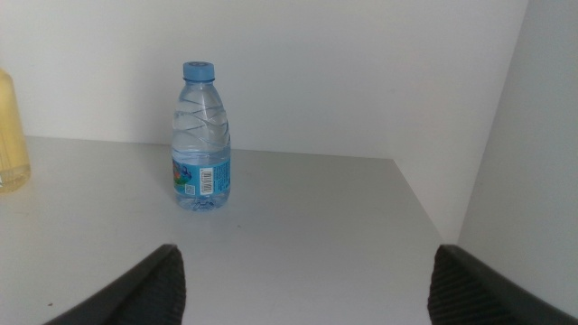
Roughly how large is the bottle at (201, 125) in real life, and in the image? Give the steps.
Actual size ≈ 17.1 cm
Opposite edges: (201, 62), (201, 210)
Size in the image = 210 - 62 = 148 px
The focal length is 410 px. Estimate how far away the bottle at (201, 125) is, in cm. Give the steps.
Depth = focal length · actual size / size in the image = 410 · 17.1 / 148 = 47.4 cm
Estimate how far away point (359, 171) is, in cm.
64.3
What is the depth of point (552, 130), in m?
0.516
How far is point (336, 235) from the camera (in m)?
0.468
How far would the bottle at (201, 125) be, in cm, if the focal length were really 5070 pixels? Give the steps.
Depth = focal length · actual size / size in the image = 5070 · 17.1 / 148 = 585.8 cm
